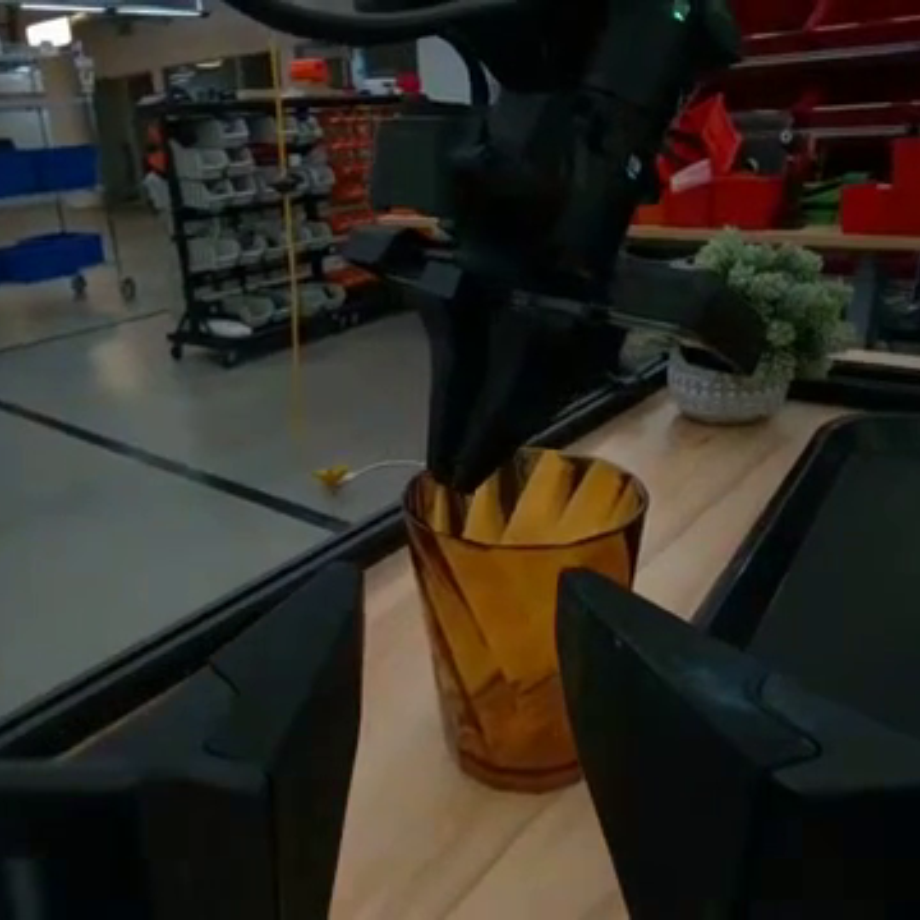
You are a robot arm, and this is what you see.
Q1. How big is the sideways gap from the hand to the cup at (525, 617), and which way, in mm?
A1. Right 33 millimeters

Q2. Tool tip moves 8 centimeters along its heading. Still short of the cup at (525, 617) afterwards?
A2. Yep

